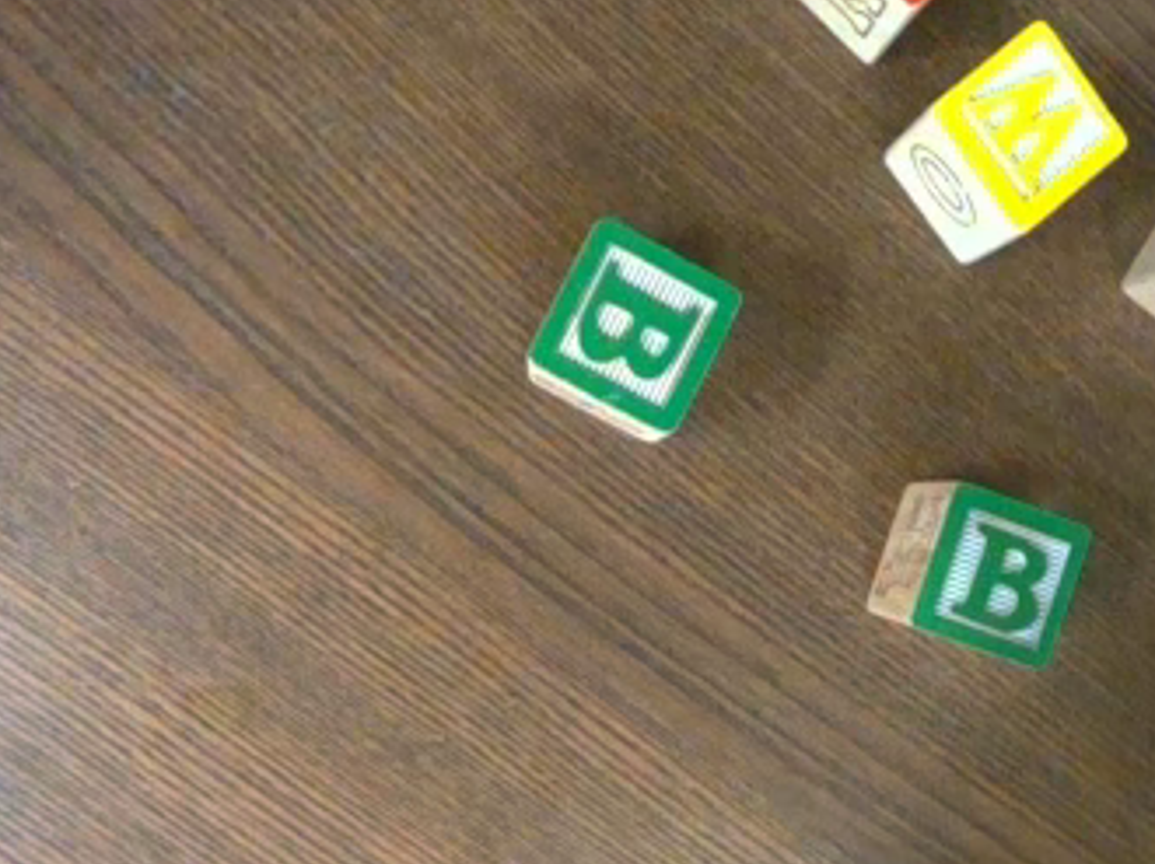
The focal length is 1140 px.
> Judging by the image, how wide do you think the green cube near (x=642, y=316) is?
That'd be about 2.9cm.
